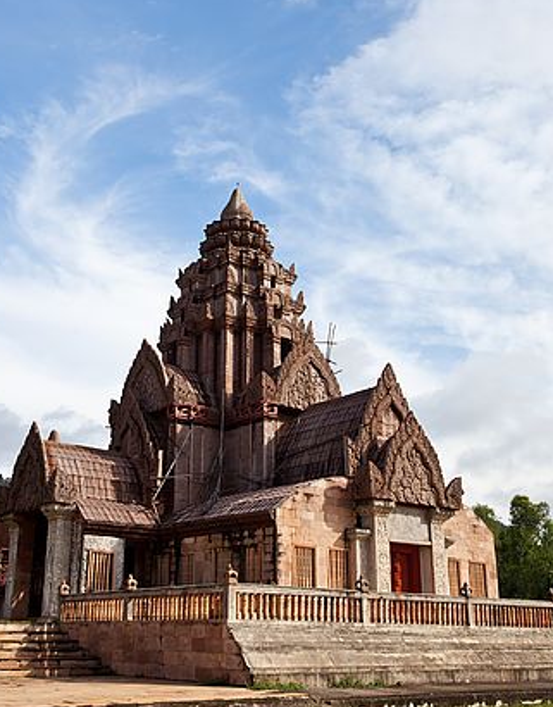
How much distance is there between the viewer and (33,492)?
3388 cm

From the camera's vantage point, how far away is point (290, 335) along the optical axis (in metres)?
38.1

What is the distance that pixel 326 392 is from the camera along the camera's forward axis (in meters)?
36.7

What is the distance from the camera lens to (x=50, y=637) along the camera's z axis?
23783mm

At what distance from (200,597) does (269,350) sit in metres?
18.4

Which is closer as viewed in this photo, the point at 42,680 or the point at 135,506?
the point at 42,680

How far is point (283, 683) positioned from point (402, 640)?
176 inches

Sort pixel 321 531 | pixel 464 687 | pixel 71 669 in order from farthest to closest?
pixel 321 531, pixel 71 669, pixel 464 687

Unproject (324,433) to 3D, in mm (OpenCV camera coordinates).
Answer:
(1686, 2797, 33100)

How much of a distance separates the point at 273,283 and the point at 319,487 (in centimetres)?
1265

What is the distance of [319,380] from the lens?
36.7 m

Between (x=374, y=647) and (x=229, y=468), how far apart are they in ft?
51.0

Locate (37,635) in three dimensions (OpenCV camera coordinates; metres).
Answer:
(-5.94, 6.99, 23.78)

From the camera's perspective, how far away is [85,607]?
24966 millimetres

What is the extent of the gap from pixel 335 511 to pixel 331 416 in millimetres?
4913

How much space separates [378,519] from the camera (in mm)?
29874

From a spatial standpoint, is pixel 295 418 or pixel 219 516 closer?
pixel 219 516

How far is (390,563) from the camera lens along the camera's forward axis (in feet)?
99.4

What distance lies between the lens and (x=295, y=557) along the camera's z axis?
28089 millimetres

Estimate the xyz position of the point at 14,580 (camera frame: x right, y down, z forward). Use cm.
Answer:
(-944, 817, 3454)

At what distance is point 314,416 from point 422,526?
224 inches

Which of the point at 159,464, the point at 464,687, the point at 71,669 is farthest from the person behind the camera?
the point at 159,464

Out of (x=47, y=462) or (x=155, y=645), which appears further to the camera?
(x=47, y=462)
